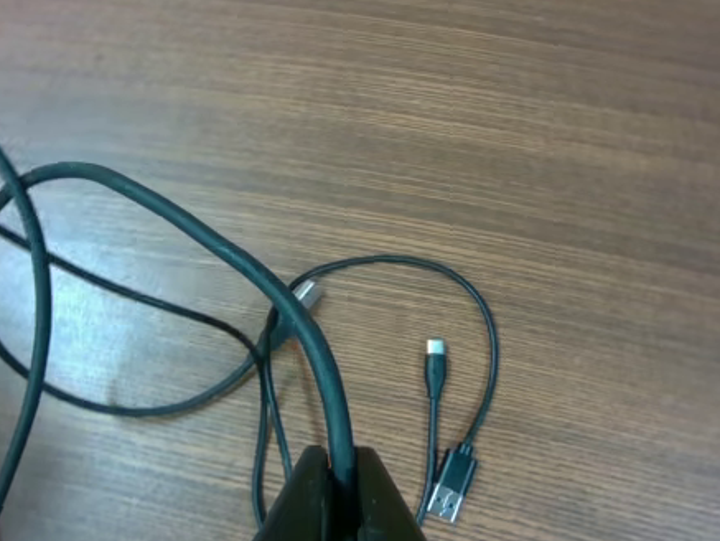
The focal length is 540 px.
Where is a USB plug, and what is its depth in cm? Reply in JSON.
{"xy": [458, 462], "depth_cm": 24.5}
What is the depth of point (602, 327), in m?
0.266
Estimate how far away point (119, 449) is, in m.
0.255
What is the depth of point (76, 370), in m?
0.270
